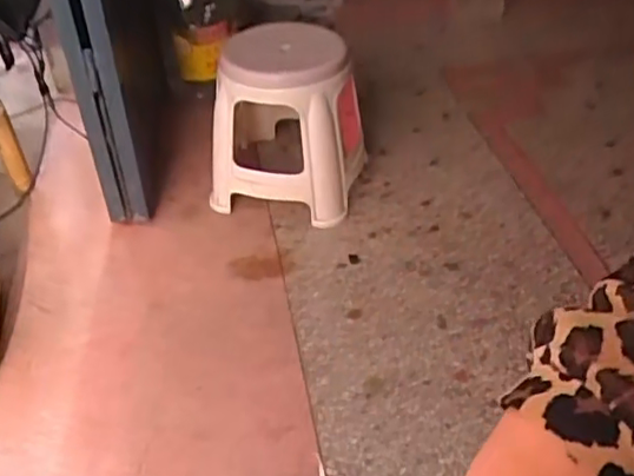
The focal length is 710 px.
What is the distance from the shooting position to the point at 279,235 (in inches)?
59.88

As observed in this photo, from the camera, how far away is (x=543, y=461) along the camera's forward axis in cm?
29.3

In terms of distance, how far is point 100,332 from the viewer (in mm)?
1245

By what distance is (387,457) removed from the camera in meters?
1.026

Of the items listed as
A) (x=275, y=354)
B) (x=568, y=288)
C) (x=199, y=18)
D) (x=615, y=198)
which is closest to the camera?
(x=275, y=354)

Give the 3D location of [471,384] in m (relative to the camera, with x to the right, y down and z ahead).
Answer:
(0.250, 0.237, 1.144)

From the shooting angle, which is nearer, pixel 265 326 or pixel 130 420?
pixel 130 420

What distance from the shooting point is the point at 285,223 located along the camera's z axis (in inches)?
60.07

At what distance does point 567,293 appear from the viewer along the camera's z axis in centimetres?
133.4

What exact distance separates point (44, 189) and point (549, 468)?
161.9 cm

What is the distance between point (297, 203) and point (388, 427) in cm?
61.3

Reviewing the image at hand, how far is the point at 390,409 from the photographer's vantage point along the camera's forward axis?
108.9cm

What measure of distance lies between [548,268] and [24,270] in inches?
40.97

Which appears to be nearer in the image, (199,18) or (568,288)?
(568,288)

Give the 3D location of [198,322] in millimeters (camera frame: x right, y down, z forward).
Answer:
(-211, 150, 1258)

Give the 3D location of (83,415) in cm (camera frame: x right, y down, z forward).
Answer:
(-37.0, 28.1, 111.5)

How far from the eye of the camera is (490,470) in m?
0.302

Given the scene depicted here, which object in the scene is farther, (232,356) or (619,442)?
(232,356)

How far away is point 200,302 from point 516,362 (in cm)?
56.5

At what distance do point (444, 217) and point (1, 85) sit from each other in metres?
1.428

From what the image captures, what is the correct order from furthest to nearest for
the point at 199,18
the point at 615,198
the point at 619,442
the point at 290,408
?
the point at 199,18 → the point at 615,198 → the point at 290,408 → the point at 619,442

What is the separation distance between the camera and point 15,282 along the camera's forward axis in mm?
1405

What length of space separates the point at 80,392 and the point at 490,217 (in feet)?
2.933
